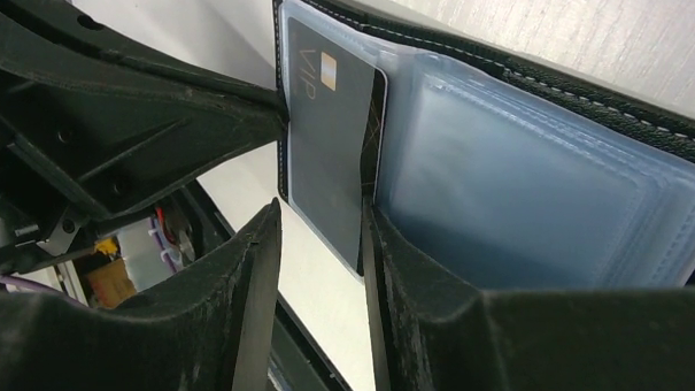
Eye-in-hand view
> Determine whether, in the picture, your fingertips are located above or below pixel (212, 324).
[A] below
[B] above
[B] above
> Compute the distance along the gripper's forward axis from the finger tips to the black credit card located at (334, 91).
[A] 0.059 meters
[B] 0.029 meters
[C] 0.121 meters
[B] 0.029 meters
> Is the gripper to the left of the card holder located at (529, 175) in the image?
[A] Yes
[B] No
[A] Yes
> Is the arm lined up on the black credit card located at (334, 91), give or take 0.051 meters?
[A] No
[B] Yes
[B] Yes
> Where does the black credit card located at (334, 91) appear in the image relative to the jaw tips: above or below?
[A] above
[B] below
[A] above
